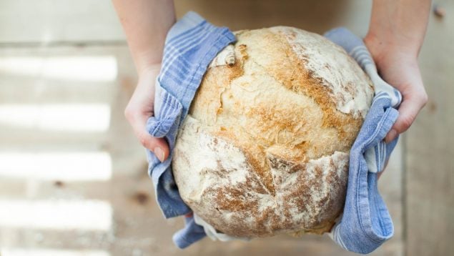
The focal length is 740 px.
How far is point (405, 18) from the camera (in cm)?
99.6
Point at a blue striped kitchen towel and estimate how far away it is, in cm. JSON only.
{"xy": [176, 104], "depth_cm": 88.3}
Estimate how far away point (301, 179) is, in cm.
85.7
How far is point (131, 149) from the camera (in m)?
1.26
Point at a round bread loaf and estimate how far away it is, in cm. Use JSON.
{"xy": [272, 134], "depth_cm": 85.8}
